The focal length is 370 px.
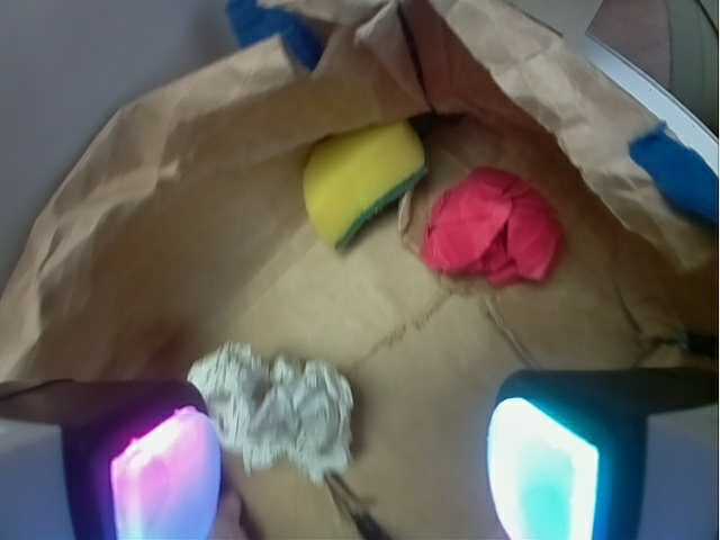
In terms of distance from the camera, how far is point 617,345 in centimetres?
16.4

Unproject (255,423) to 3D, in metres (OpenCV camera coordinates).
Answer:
(-0.030, 0.052, 0.130)

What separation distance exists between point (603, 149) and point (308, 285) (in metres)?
0.14

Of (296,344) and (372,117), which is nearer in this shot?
(372,117)

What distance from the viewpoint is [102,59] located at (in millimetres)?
107

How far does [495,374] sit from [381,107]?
0.418ft

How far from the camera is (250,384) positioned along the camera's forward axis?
0.14 metres

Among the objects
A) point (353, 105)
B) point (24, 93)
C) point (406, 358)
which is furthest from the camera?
point (406, 358)

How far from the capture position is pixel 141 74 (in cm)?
11.6

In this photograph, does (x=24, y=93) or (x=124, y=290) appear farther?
(x=124, y=290)

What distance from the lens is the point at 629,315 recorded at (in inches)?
6.45

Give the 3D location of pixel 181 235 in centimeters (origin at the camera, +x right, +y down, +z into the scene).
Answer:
(-7.3, -1.8, 16.8)

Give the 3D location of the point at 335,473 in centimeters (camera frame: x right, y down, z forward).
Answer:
(-0.3, 9.3, 17.2)

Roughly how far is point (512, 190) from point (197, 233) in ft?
0.46

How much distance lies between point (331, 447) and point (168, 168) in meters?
0.12

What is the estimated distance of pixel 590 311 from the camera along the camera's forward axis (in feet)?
0.56

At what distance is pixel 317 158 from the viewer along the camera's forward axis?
0.17 metres

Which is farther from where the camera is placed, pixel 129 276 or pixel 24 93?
pixel 129 276

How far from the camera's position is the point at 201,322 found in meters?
0.19

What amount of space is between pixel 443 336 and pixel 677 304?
9.8 centimetres

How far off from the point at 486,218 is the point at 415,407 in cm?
9.2

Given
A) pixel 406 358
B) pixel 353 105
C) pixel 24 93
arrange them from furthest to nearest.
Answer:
pixel 406 358 > pixel 353 105 > pixel 24 93

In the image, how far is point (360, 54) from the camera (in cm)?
10.8
